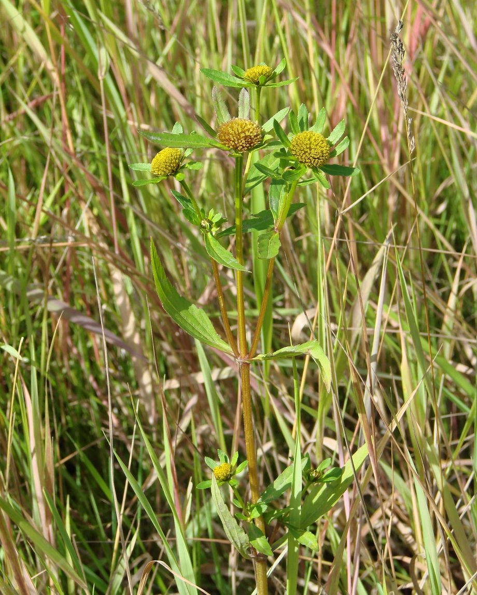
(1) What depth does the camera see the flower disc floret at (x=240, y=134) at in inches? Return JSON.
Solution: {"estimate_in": 12.1}
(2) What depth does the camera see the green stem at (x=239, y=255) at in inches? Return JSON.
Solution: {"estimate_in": 12.8}
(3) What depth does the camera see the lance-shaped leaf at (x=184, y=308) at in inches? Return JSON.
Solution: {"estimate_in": 13.5}
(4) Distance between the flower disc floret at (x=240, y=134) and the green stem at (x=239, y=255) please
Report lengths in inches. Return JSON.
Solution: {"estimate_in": 1.7}
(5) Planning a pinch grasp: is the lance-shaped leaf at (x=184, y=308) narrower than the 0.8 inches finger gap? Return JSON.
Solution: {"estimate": true}
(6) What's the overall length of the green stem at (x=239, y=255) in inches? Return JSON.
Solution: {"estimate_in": 2.8}
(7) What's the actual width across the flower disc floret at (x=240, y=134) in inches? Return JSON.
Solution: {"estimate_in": 0.6}
